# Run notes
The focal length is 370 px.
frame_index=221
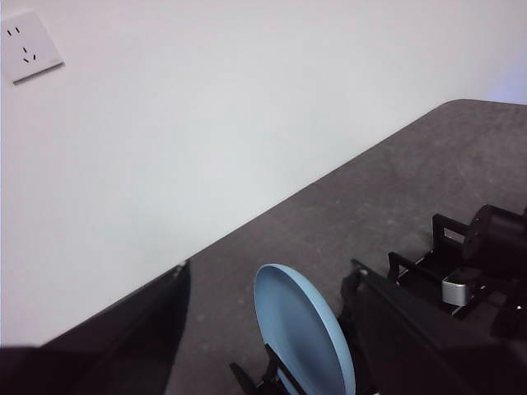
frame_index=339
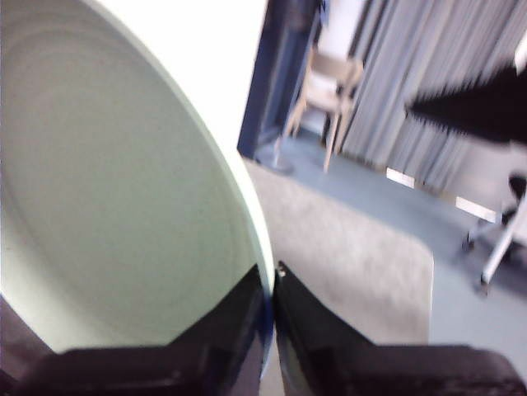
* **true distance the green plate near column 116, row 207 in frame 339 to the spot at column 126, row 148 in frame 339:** 3 centimetres.
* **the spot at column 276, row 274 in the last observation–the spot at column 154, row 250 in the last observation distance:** 7 centimetres.
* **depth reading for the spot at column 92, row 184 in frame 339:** 16 centimetres.
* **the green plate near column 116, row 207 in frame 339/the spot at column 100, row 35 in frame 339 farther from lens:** The green plate near column 116, row 207 in frame 339.
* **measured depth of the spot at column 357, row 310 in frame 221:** 12 centimetres.
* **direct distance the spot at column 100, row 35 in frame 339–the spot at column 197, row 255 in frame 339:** 9 centimetres.
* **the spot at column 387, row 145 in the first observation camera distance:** 101 centimetres.
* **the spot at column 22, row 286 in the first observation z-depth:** 73 centimetres.
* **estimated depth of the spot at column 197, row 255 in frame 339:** 15 centimetres.
